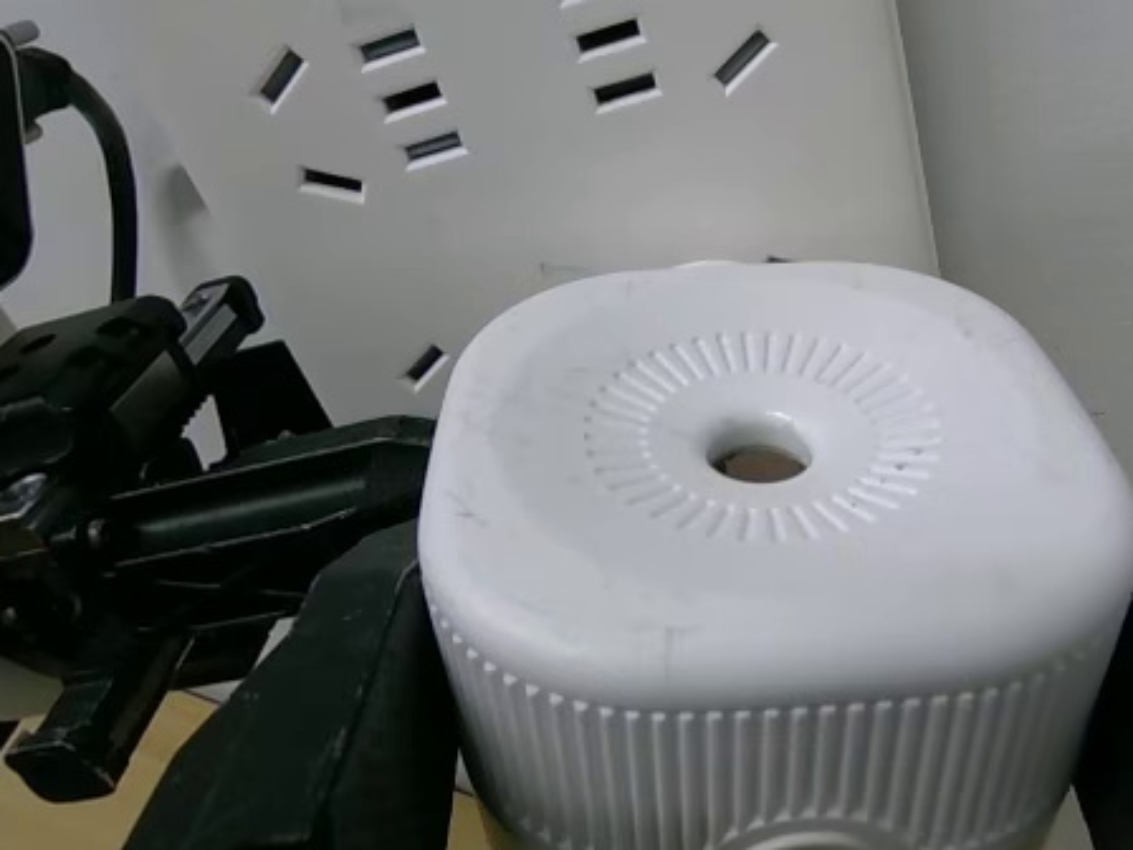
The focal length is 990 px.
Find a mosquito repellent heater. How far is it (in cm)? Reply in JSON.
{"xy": [762, 580], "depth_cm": 6.7}
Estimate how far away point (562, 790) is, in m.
0.07
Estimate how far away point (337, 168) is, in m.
0.13
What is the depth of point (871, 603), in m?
0.07
